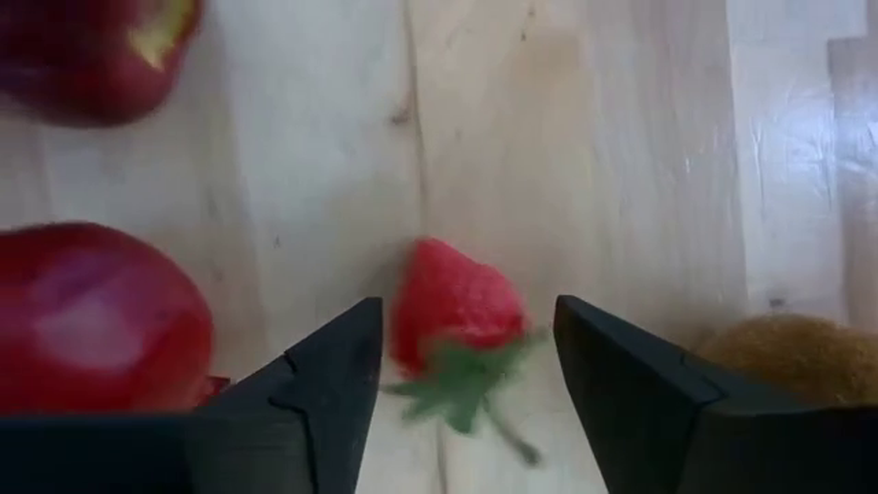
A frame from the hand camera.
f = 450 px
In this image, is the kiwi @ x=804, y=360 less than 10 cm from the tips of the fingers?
Yes
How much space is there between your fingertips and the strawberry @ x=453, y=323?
Approximately 14 mm
